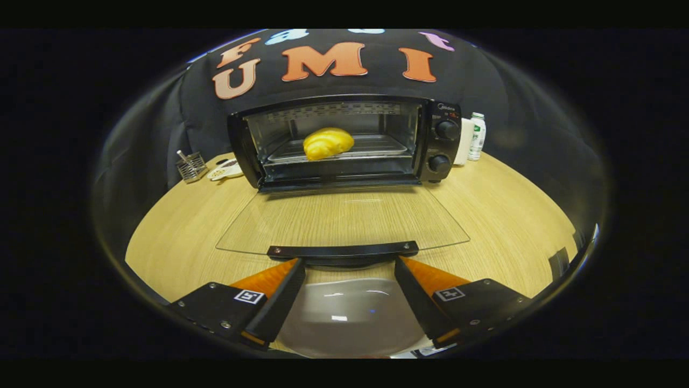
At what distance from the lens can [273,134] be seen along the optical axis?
31.4 cm

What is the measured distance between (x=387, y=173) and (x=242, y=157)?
249mm

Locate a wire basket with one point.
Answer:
(191, 166)

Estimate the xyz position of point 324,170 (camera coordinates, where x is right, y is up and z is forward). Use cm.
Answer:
(-4.1, 5.8, 28.7)

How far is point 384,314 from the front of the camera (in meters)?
0.124

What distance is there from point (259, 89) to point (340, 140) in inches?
29.68

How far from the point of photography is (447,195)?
0.274m

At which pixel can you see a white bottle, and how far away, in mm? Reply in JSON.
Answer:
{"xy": [477, 136], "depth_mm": 390}

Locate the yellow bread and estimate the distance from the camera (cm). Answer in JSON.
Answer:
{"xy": [328, 143], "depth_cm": 23.9}

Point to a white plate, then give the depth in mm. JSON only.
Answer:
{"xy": [347, 315], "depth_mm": 126}

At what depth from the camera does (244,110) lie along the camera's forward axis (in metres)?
0.198

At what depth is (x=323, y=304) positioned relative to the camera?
13.8 centimetres

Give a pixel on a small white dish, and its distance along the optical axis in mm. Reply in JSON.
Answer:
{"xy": [226, 171], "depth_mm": 411}

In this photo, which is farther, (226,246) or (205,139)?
(205,139)

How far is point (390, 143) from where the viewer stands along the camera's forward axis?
0.328 meters

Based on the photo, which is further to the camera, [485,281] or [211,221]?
[211,221]

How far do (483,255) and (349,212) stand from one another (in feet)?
0.653

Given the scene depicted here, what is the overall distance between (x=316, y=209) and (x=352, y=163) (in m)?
0.101

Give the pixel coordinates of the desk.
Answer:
(177,231)

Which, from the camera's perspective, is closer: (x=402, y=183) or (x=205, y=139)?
(x=402, y=183)

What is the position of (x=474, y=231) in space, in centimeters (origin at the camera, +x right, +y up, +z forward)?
(17.4, -4.9, 19.6)

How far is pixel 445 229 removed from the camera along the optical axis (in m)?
0.208

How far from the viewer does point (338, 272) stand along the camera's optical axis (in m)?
0.172
